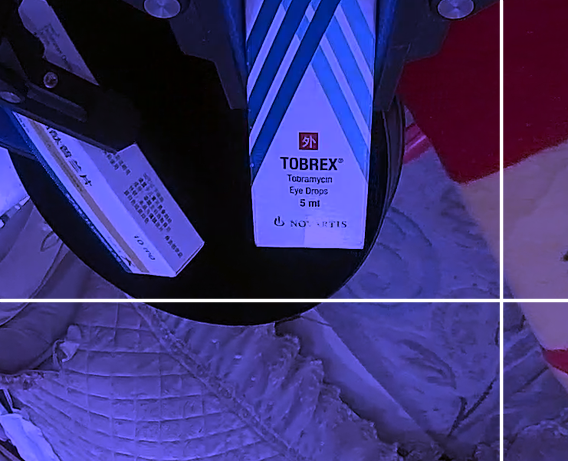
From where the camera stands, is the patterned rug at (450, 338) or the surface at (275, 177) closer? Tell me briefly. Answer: It looks like the surface at (275, 177) is nearer.
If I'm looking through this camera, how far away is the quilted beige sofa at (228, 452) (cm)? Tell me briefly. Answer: The quilted beige sofa at (228, 452) sits about 66.2 cm away.
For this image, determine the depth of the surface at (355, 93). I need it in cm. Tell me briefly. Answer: It's about 9.9 cm away.
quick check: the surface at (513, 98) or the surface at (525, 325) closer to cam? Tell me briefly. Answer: The surface at (513, 98) is nearer.
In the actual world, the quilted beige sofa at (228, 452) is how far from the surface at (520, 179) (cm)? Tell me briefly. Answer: Around 65.8 cm.
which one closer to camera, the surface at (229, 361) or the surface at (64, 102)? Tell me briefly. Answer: It's the surface at (64, 102).
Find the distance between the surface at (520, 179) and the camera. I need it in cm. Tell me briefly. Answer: Roughly 13.2 cm.
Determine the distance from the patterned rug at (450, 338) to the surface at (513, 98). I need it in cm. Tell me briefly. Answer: Best guess: 78.3 cm.
